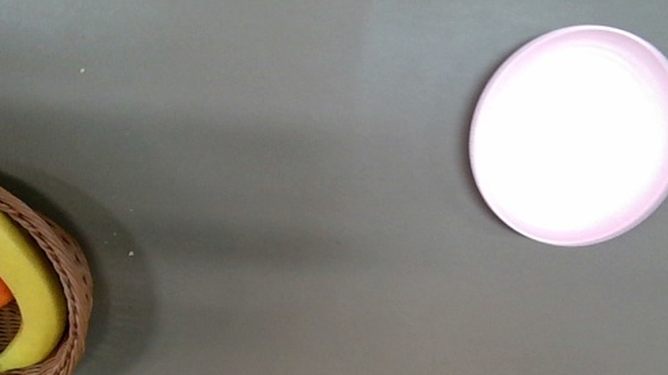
How far apart, point to point, are the pink plate at column 581, row 124 and the banana at column 0, row 242 (cm)?

approx. 53.3 centimetres

Confirm or deny: the pink plate is wider than 8.7 centimetres. Write 1 for yes and 0 for no.

1

